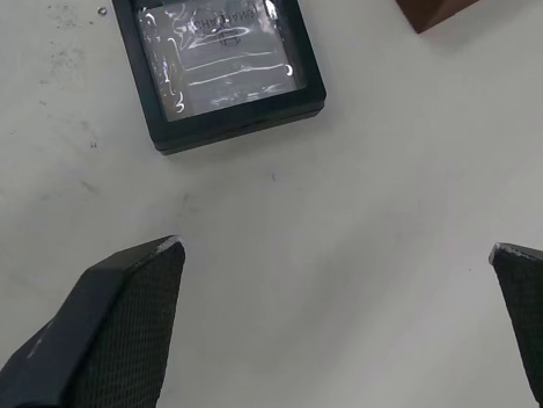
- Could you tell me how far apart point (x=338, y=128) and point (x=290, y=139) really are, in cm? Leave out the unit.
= 2.1
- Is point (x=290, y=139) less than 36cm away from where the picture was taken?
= yes
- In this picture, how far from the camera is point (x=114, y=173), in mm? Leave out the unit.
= 178
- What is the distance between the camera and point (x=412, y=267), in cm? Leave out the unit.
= 18.2
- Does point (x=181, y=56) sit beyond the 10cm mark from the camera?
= yes
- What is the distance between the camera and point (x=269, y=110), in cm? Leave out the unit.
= 17.2
